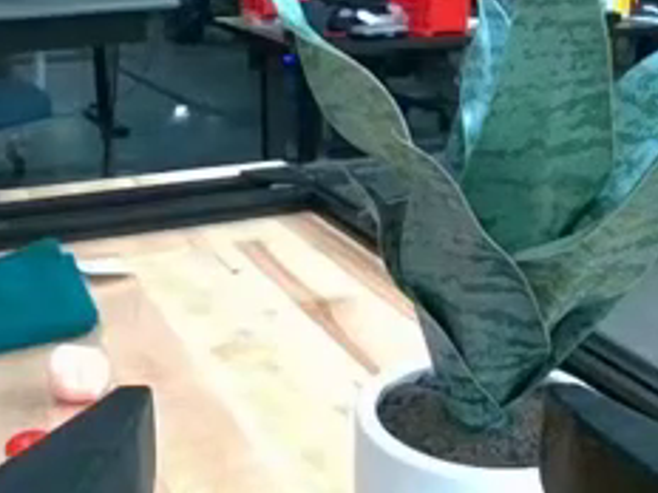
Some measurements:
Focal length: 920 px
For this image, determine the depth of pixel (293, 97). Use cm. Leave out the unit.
340.6
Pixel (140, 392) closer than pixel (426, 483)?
Yes.
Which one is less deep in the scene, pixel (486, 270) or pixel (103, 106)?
pixel (486, 270)
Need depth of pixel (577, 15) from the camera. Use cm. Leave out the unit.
26.2
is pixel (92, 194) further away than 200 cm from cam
No.
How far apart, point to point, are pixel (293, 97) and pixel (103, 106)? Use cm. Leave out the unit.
69.1
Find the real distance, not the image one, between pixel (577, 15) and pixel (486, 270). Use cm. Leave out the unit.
8.0
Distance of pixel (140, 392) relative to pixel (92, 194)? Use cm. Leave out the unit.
75.0
